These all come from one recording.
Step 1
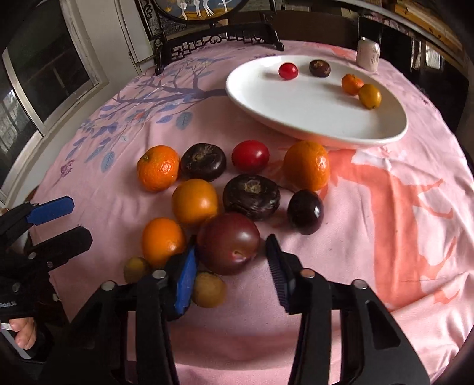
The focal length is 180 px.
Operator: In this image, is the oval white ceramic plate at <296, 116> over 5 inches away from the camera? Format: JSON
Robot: {"answer": true}
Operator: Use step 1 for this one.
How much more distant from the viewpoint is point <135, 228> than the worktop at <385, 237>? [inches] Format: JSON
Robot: {"answer_in": 1.6}
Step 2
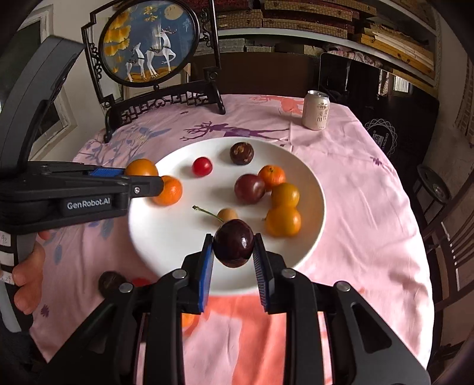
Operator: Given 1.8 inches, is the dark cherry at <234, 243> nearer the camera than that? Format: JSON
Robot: {"answer": false}
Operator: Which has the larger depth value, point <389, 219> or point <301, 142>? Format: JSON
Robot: {"answer": "point <301, 142>"}
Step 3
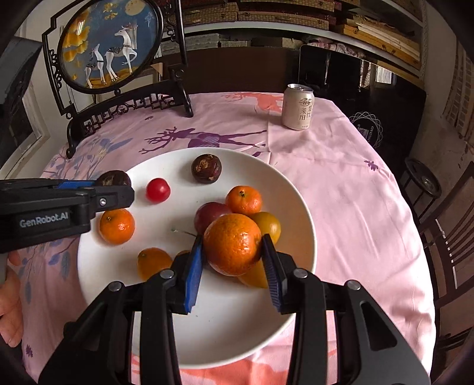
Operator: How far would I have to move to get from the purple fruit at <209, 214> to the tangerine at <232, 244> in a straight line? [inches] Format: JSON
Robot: {"answer_in": 2.7}
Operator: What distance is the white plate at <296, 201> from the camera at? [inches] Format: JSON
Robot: {"answer_in": 7.2}
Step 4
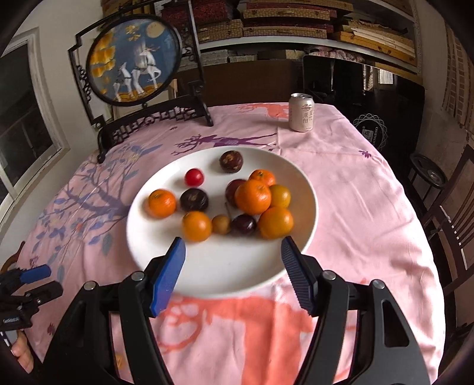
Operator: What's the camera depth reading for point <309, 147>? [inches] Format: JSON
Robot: {"answer_in": 13.2}
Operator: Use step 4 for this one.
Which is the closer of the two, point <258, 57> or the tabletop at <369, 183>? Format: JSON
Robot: {"answer": "tabletop at <369, 183>"}
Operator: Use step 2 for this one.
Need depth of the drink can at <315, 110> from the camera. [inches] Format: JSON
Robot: {"answer_in": 14.1}
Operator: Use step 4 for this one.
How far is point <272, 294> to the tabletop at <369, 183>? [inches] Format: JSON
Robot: {"answer_in": 9.6}
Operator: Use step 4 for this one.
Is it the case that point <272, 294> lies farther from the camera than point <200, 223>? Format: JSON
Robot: {"answer": false}
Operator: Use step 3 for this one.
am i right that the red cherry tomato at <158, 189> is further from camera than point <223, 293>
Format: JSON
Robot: {"answer": true}
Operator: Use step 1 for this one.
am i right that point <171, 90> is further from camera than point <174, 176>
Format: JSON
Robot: {"answer": true}
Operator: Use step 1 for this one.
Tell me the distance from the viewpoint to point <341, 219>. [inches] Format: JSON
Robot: {"answer_in": 4.9}
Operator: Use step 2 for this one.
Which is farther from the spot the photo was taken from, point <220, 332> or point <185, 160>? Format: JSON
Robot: {"answer": "point <185, 160>"}
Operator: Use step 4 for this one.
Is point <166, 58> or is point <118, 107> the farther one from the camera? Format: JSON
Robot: {"answer": "point <118, 107>"}
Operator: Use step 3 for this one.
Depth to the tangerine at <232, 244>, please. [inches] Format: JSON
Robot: {"answer_in": 4.0}
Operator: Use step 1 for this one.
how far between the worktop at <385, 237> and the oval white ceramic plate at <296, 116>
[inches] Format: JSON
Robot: {"answer_in": 6.3}
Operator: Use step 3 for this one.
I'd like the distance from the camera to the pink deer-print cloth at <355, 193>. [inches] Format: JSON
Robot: {"answer_in": 8.7}
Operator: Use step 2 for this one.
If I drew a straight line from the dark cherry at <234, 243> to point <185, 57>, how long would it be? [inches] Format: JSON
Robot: {"answer_in": 21.2}
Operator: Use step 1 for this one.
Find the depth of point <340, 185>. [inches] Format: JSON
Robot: {"answer_in": 5.5}
